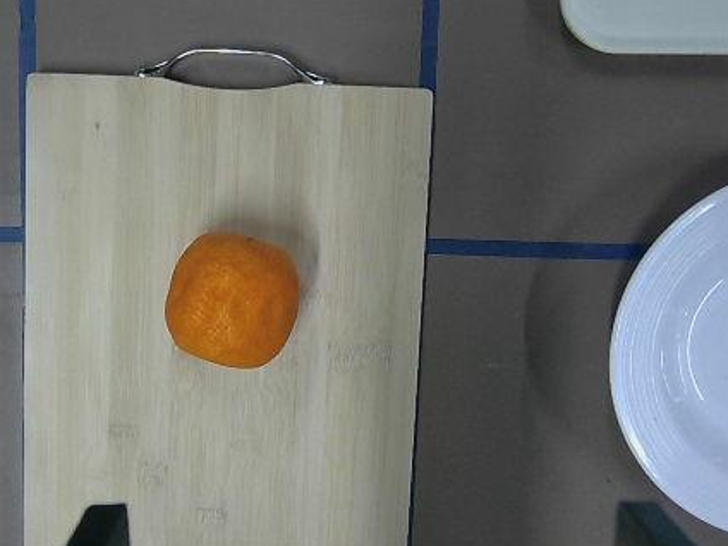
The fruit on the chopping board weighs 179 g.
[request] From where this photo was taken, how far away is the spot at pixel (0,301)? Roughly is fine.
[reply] 48 centimeters
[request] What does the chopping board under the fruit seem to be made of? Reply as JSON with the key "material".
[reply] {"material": "wood"}
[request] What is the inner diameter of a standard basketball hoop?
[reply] 18 inches (about 46 cm)
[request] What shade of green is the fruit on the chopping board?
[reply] It's orange, not green.
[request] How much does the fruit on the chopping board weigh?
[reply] The fruit on the chopping board weighs 179 g.
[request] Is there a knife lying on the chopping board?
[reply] No, there is no knife on the chopping board.
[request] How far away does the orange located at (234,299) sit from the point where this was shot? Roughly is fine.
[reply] 41 centimeters
